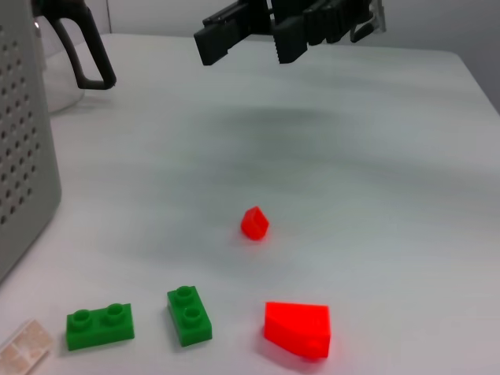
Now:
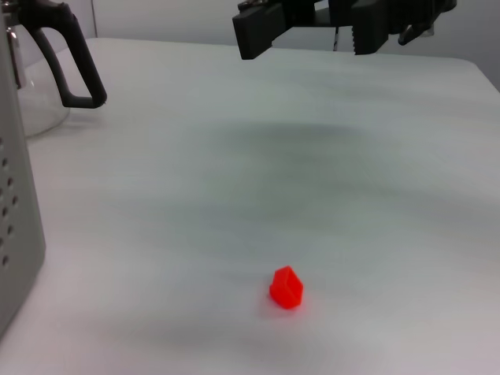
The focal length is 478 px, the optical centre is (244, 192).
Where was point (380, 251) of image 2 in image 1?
[338, 202]
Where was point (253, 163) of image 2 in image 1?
[241, 136]
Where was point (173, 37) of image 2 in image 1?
[181, 33]
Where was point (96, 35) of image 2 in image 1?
[110, 31]
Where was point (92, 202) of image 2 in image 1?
[101, 164]
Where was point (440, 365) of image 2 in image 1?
[370, 278]
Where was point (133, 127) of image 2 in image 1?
[139, 107]
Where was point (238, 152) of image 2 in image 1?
[229, 127]
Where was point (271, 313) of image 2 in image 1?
[240, 242]
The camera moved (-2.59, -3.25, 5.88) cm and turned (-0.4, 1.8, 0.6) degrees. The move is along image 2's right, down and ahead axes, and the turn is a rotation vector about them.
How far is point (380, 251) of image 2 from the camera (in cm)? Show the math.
In image 1: (338, 202)
Lens distortion: small
Without the rotation = (338, 202) rotated by (0.4, -1.8, -0.6) degrees = (323, 198)
Shift in x = 323 − 380 = -57 px
Pixels from centre = 323 − 244 = 79 px
Depth = (focal length × move right − pixels from centre × move ahead) / shift = (478 × (-2.59) − 79 × 5.88) / (-57) = (-1238.02 − 464.52) / (-57) = -1702.54 / (-57) = 29.9 cm
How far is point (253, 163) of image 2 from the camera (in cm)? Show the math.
In image 1: (241, 136)
Lens distortion: small
Without the rotation = (241, 136) rotated by (0.4, -1.8, -0.6) degrees = (225, 133)
Shift in y = 133 − 163 = -30 px
Pixels from centre = 133 − 192 = -59 px
Depth = (focal length × move down − pixels from centre × move ahead) / shift = (478 × (-3.25) − (-59) × 5.88) / (-30) = (-1553.5 − (-346.92)) / (-30) = -1206.58 / (-30) = 40.2 cm
